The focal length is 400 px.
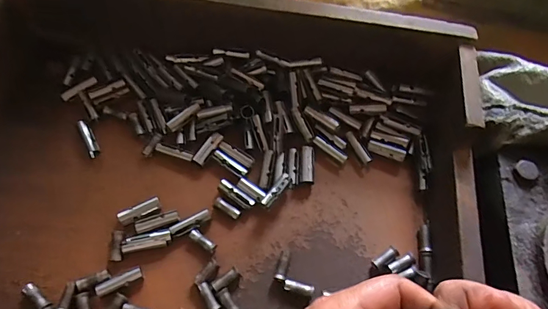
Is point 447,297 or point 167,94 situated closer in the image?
point 447,297

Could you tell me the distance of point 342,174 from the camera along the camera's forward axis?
0.387 meters

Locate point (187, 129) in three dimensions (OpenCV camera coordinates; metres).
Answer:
(-0.084, -0.024, 0.384)

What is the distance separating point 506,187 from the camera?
35.6 cm

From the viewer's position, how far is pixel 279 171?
373mm

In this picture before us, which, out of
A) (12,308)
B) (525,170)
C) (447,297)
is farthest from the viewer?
(525,170)

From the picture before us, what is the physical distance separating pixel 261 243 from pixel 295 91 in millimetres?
151

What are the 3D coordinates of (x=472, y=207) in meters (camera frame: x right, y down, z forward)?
(0.160, 0.043, 0.322)

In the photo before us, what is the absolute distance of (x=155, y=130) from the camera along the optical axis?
1.266 ft

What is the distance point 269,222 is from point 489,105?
23.9 cm

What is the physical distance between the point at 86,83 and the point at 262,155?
0.194 m

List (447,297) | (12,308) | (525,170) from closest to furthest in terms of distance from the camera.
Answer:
1. (447,297)
2. (12,308)
3. (525,170)

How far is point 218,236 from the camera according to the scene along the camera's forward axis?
35.4 centimetres

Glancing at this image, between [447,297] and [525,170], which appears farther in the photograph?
[525,170]

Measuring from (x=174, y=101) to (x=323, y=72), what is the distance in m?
0.152

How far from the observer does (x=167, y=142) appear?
0.380m

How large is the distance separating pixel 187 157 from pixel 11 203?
0.520ft

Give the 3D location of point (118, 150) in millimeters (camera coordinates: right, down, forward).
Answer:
(-149, -4, 379)

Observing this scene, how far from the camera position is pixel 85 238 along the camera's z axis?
344 millimetres

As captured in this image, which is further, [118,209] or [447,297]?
[118,209]

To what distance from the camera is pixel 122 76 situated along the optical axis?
40.8 centimetres

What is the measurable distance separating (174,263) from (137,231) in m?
0.042

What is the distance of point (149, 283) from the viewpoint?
0.331 metres
